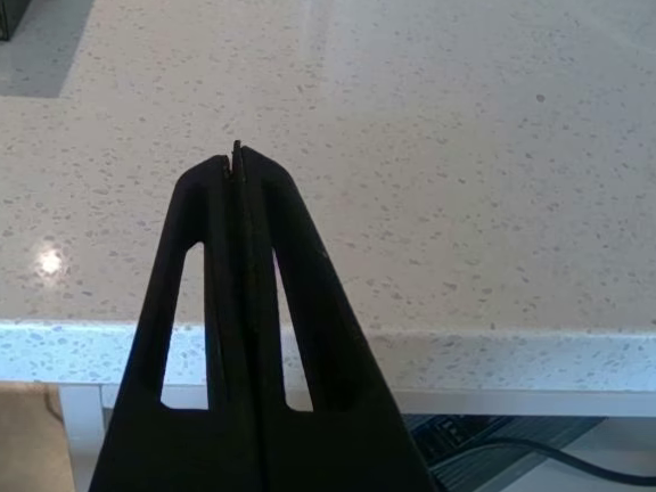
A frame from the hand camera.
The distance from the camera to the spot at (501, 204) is 38.1 cm.
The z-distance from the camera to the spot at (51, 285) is 29.7 cm.
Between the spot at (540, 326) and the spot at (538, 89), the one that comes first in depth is the spot at (540, 326).
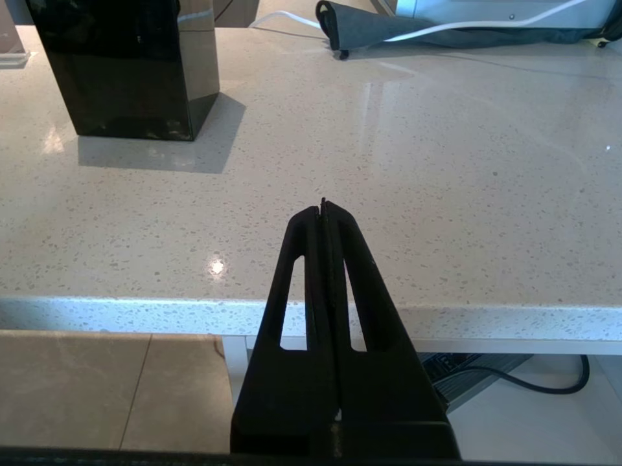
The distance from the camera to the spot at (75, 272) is 30.7 cm.
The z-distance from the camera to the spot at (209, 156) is 42.8 cm.
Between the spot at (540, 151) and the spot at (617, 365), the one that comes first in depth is the spot at (540, 151).
